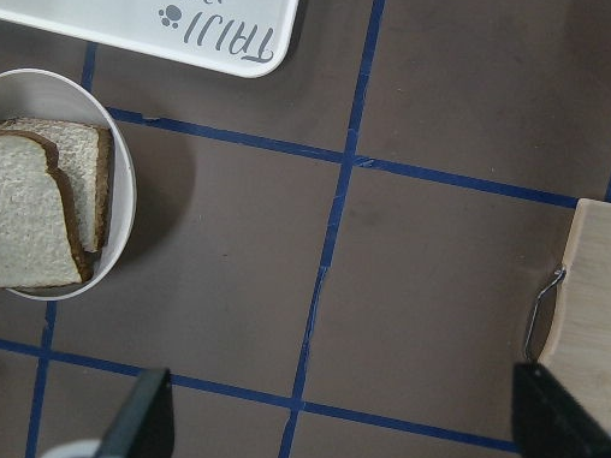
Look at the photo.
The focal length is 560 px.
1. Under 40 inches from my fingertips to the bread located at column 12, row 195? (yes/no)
Yes
